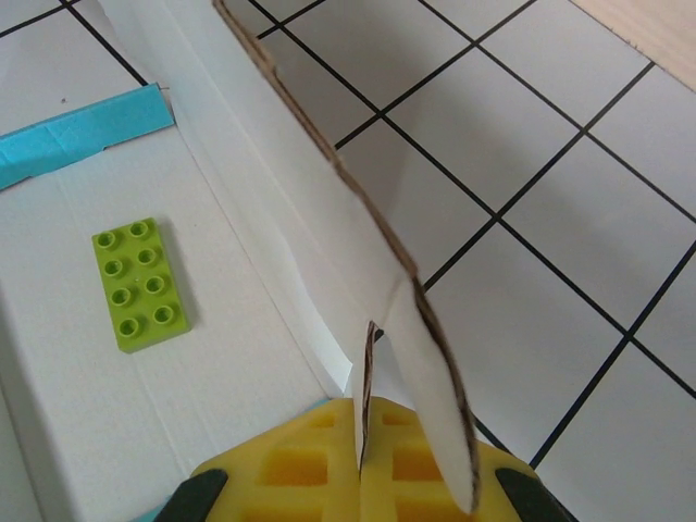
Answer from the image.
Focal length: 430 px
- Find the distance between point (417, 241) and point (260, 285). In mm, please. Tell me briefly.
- The segment joining point (417, 241) and point (260, 285) has a length of 93 millimetres.
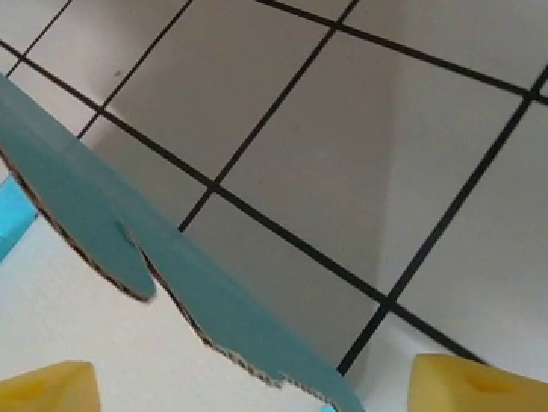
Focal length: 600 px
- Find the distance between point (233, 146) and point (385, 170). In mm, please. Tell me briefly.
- The segment joining point (233, 146) and point (385, 170) has a length of 76 millimetres.
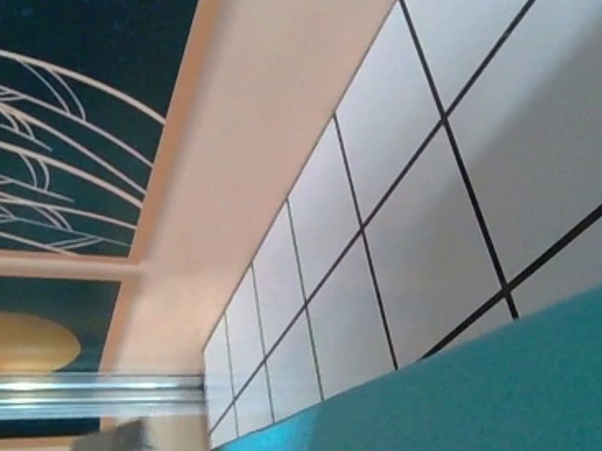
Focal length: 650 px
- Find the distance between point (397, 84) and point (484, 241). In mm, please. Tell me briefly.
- The segment joining point (397, 84) and point (484, 241) has a length of 127 millimetres.
